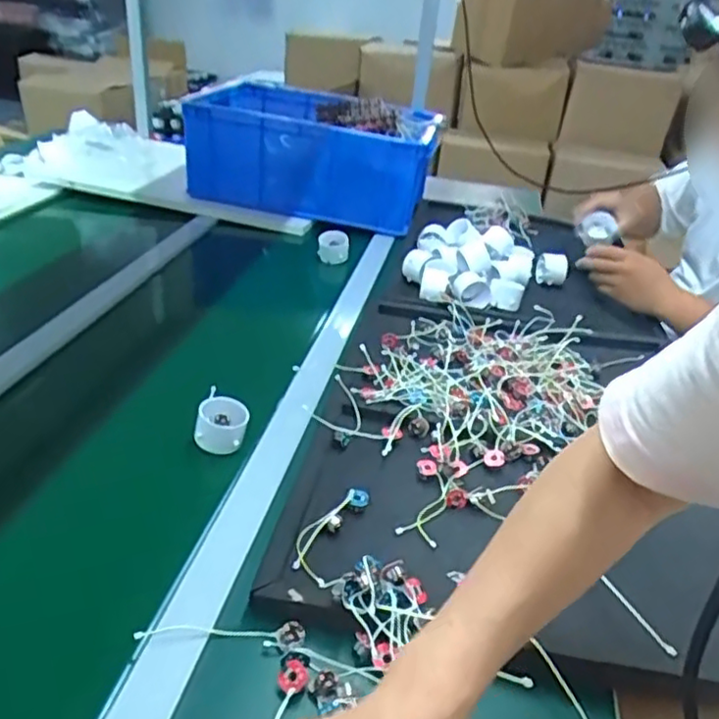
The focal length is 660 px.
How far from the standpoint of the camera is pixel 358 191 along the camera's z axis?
128.8 cm

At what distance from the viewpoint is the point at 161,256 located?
3.811ft

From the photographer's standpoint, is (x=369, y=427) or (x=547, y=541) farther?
(x=369, y=427)

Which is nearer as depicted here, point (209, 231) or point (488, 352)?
point (488, 352)

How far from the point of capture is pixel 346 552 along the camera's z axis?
552mm

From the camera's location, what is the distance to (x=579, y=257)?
113.3cm

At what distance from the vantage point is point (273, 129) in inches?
48.34

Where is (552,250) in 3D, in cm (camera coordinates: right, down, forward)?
(33.0, -18.6, 112.5)

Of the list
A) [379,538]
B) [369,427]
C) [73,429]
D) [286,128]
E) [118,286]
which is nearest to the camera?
[379,538]

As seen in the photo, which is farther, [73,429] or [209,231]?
[73,429]

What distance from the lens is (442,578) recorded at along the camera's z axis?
543 millimetres

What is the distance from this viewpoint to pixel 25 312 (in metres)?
1.106

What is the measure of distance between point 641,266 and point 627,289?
1.66 inches

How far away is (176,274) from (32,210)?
361 millimetres

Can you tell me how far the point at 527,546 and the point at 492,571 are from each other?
0.023 metres

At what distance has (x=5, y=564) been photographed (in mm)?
605

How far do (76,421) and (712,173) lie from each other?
4.657 ft

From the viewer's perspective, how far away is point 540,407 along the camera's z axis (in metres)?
0.749

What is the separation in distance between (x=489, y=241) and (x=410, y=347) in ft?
1.151

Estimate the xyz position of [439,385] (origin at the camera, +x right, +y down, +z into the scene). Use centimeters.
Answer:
(9.3, 3.1, 76.2)

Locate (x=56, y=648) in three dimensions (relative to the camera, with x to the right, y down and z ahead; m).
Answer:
(-0.287, 0.274, 0.620)

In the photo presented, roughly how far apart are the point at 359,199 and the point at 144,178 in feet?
1.647

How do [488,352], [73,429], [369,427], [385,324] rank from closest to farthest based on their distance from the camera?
[369,427] → [488,352] → [385,324] → [73,429]
